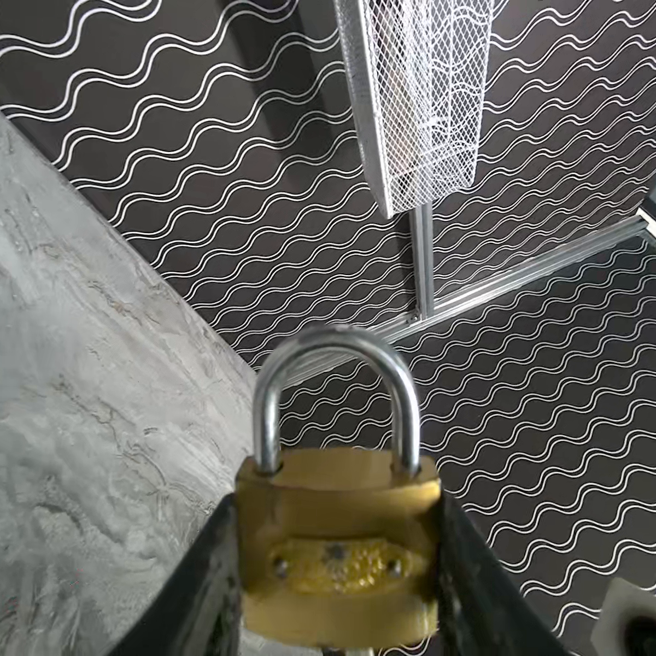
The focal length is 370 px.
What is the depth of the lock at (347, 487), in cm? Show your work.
Actual size ≈ 4.6 cm
Opposite edges: (235, 487), (440, 487)
Size in pixels = 440 - 235 = 205 px
Depth = focal length · actual size / size in pixels = 370 · 4.6 / 205 = 8.3 cm
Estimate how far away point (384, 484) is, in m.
0.080
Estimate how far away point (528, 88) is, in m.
0.538
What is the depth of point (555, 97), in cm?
56.4
